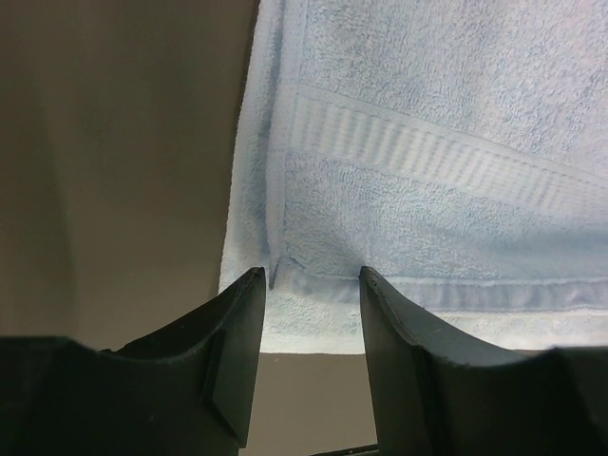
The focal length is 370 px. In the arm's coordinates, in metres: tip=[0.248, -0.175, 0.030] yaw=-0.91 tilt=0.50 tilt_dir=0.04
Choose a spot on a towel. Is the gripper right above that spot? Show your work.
Towel: at (423, 140)
Where the gripper would land: (299, 254)
Error right in the picture ≈ 0.053 m
Error up in the picture ≈ 0.047 m
Picture right, in the arm's axes = (cos(yaw), sin(yaw)) = (cos(-0.91), sin(-0.91)) = (0.614, -0.790)
Picture up, in the arm's axes = (-sin(yaw), cos(yaw)) = (0.790, 0.614)
Move = error right × picture right + error up × picture up = 0.053 × (0.614, -0.790) + 0.047 × (0.790, 0.614) = (0.070, -0.013) m
Goal = tip + move = (0.248, -0.175) + (0.070, -0.013) = (0.318, -0.188) m
Length of the move = √(0.070² + (-0.013)²) = 0.071 m
Lined up (within 0.02 m)? 0.071 ≥ 0.02, so no
